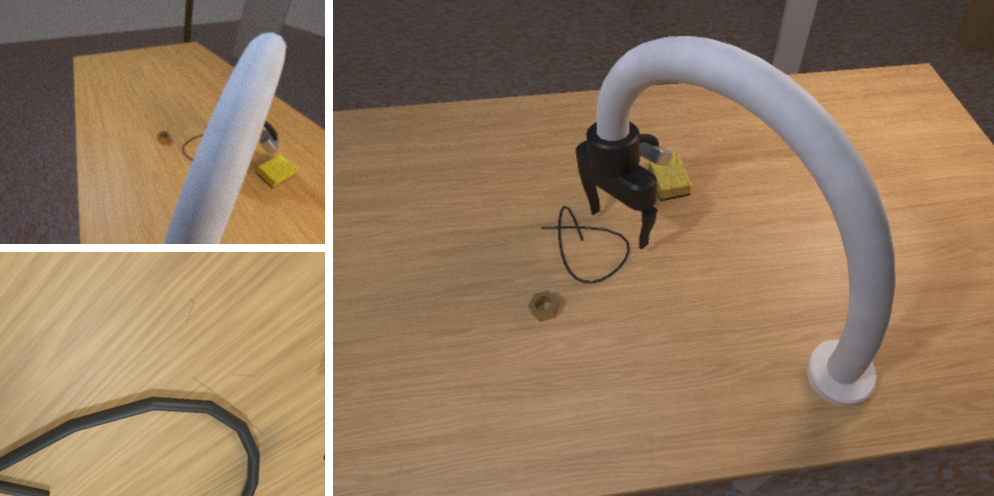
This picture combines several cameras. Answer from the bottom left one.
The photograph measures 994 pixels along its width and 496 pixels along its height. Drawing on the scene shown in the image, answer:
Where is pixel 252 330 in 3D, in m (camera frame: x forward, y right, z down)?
(0.124, 0.027, -0.013)

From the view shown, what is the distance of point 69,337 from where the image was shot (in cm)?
11.6

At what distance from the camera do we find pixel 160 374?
13.0 cm

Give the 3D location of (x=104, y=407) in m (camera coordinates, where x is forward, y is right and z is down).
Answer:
(0.136, -0.020, 0.011)

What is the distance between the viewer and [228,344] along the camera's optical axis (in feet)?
0.413

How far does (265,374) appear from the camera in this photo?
0.446 ft

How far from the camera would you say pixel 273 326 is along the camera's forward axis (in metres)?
0.124

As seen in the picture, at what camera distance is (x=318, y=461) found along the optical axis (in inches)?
6.79

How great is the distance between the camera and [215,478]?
0.561 feet

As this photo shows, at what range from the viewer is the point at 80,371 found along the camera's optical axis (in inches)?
4.91

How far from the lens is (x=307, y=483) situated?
0.598 feet
